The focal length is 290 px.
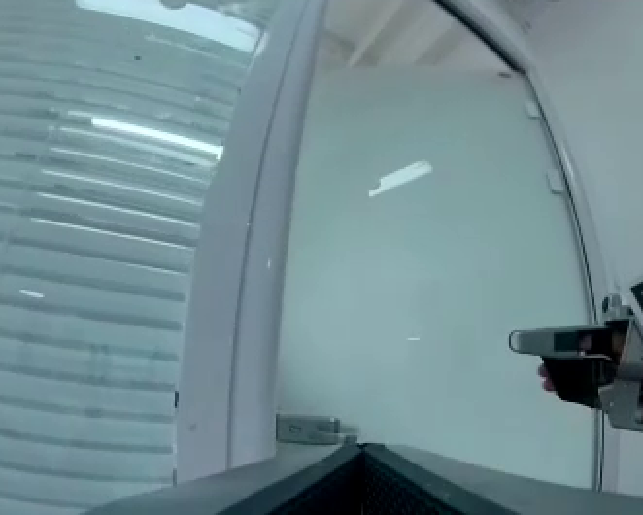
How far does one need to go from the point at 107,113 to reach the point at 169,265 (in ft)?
0.616

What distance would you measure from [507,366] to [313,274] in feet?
1.762

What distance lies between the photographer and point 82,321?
207 mm

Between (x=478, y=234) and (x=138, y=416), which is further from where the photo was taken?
(x=478, y=234)

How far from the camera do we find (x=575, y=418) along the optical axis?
1.673ft

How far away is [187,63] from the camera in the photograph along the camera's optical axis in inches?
12.90

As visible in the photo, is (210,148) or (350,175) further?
(350,175)

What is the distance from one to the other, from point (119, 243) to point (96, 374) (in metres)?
0.112

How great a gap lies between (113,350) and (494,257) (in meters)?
0.785

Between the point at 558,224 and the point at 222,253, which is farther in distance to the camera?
the point at 558,224

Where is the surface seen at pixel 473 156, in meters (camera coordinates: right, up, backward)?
(0.451, 0.321, -0.819)

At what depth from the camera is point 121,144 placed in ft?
0.871

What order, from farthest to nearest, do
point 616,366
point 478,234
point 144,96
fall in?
point 478,234, point 144,96, point 616,366

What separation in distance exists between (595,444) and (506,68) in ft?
4.688

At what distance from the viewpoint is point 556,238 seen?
0.731 metres

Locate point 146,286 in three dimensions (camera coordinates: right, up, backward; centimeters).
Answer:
(-15.1, -2.1, -23.6)

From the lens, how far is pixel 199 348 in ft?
0.752

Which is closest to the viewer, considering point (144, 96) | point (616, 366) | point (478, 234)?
point (616, 366)

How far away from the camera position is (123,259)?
236 mm

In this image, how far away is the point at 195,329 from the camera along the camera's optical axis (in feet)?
0.769

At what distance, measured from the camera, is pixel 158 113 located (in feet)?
0.954

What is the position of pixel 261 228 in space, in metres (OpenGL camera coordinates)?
(-0.058, 0.029, -0.287)

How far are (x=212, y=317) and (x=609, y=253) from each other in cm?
120.4
